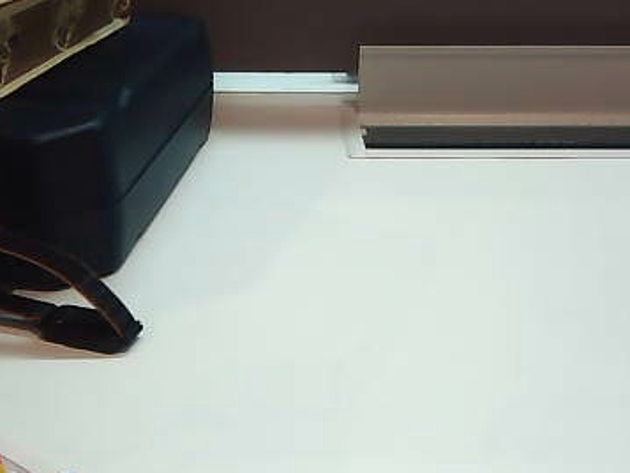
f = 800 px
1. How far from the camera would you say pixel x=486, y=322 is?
415 millimetres
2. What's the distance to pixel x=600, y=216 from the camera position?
529 millimetres
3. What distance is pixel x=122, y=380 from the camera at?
364 millimetres
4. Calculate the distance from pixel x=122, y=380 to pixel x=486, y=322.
185 millimetres
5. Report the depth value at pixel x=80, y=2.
508 millimetres
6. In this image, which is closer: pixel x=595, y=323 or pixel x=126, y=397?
pixel x=126, y=397
